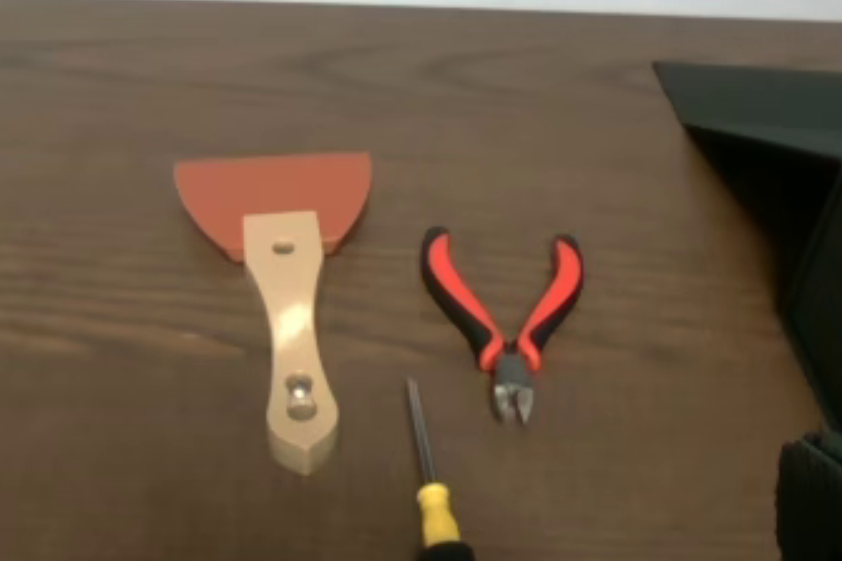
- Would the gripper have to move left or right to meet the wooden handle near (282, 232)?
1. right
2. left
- 2.
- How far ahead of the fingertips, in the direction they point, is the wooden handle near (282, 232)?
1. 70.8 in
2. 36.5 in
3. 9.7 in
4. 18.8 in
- 3.
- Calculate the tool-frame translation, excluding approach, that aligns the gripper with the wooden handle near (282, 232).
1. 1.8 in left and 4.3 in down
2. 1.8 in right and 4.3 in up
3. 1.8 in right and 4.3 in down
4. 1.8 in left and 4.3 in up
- 1.
